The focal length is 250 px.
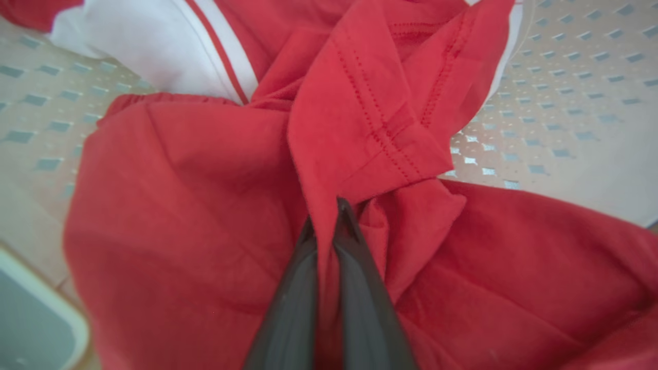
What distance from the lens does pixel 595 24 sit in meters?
0.195

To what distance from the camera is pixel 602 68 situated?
0.678ft
